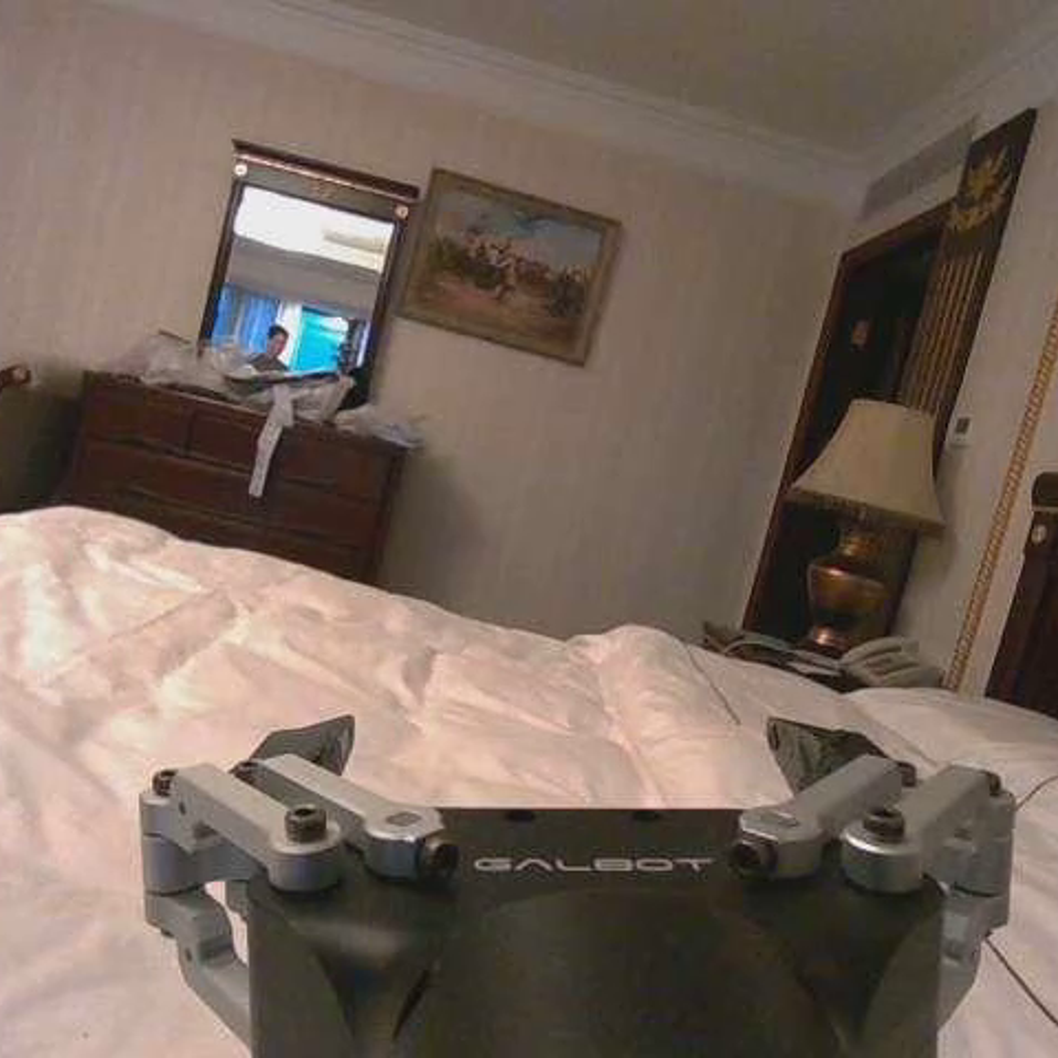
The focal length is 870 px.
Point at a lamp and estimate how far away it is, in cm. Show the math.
Position in the image: (871, 474)
Edge pixels: (809, 587), (931, 416)
Span in the image = √((931 - 809)² + (587 - 416)²) = 210 px
Real span ≈ 58.1 cm
Depth = focal length × real span / span in the image = 870 × 58.1 / 210 = 240.7 cm
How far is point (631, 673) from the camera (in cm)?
141.7
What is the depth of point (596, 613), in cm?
381.6
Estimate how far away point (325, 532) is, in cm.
317.6
